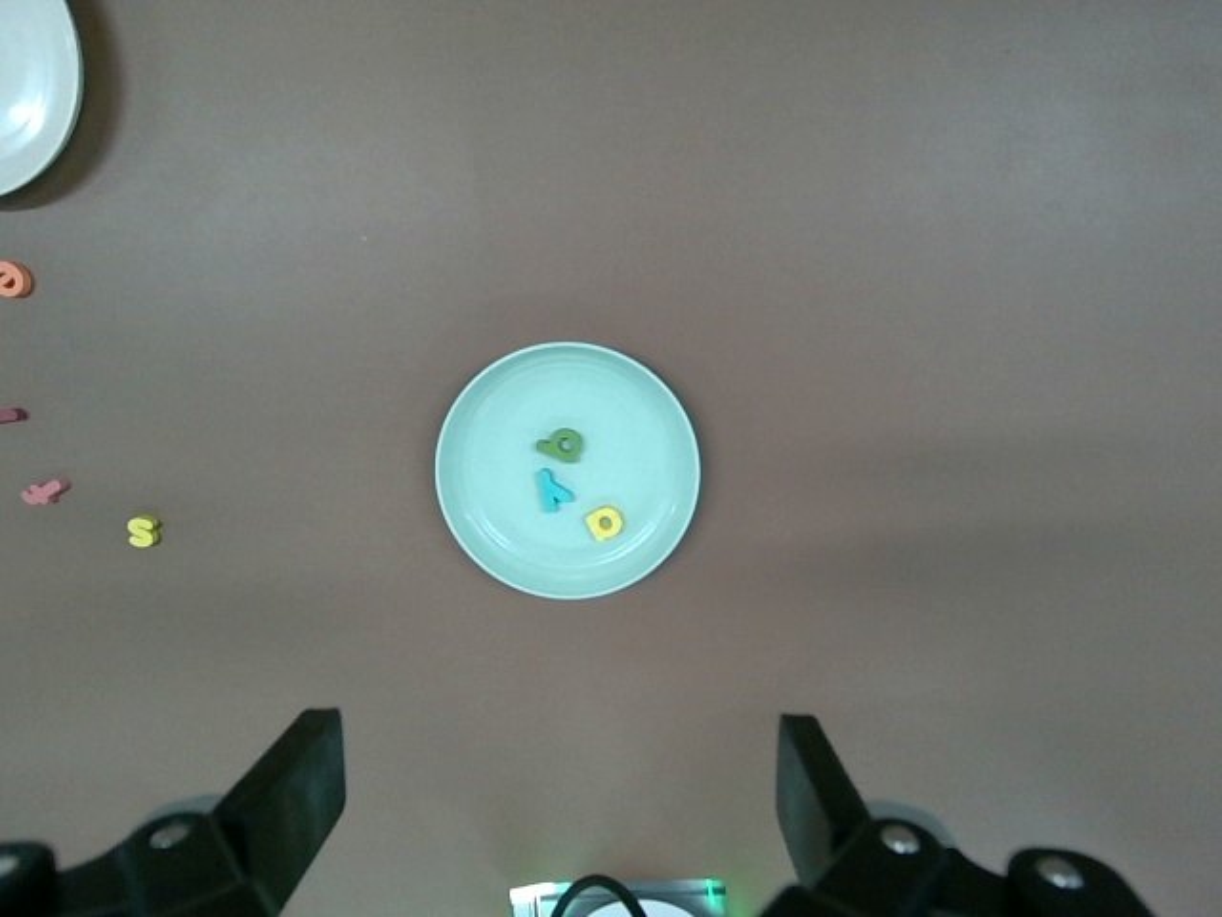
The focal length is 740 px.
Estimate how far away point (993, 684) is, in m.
0.62
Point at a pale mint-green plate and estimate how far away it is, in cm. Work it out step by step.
Pixel: (638, 463)
Edge pixels: (436, 470), (699, 470)
Apparent size = 699 - 436 = 263 px
True size ≈ 19.9 cm
Depth = focal length * true size / apparent size = 740 * 19.9 / 263 = 56.0 cm
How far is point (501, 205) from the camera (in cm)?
53.5
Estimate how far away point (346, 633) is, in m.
0.61
